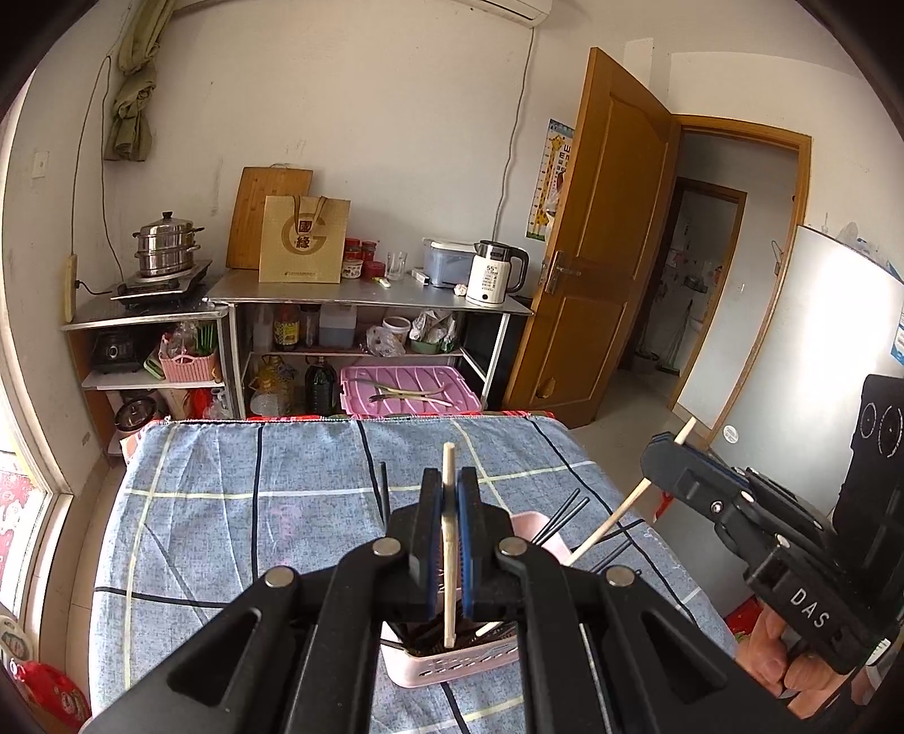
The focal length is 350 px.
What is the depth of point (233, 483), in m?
0.388
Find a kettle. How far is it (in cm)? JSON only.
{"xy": [491, 269], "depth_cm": 119.1}
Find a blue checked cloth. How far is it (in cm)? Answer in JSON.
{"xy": [190, 536], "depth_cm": 29.8}
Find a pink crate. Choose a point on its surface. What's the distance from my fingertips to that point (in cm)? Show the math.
Where the fingertips would meet: at (446, 478), depth ≈ 13.1 cm
Pink crate: at (356, 380), depth ≈ 139.6 cm
Ahead = object depth - fingertip depth = 139.6 - 13.1 = 126.5 cm
Right of the fingertips ≈ -37.0 cm
Down from the fingertips ≈ -6.5 cm
Straight-line distance = √(ahead² + right² + down²) = √(126.5² + (-37.0)² + (-6.5)²) = 132.0 cm
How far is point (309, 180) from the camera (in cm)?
114.3
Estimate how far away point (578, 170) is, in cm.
107.7
